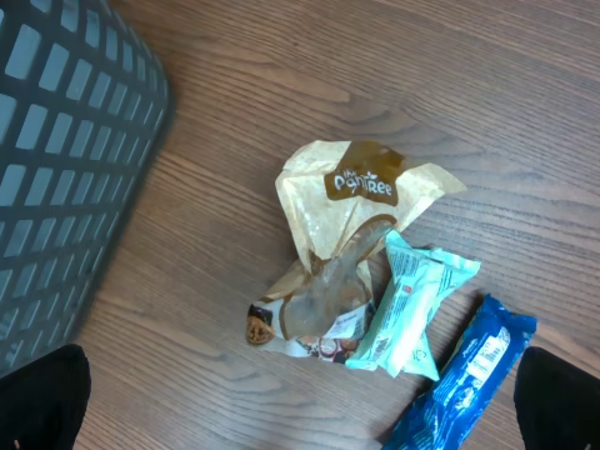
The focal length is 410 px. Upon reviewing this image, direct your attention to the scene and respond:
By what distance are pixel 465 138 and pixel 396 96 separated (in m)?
0.07

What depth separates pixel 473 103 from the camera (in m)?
0.37

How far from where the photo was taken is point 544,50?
14.05 inches

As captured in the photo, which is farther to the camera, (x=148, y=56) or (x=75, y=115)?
(x=148, y=56)

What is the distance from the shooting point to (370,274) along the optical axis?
0.38 m

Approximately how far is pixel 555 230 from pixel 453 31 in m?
0.20

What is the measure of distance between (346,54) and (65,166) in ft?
0.86

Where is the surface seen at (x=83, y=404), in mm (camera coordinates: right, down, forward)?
(-51, 42, 95)

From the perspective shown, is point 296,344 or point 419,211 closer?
point 296,344

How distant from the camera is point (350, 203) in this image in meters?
0.31

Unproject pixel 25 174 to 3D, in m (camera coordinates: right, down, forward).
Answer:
(-0.159, -0.029, 0.233)

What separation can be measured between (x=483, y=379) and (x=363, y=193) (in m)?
0.19

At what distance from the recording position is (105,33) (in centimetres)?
25.3

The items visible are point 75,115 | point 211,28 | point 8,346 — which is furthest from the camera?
point 211,28

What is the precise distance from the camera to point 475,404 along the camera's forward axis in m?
0.34

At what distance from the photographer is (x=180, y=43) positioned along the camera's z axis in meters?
0.41

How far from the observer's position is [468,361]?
1.110ft
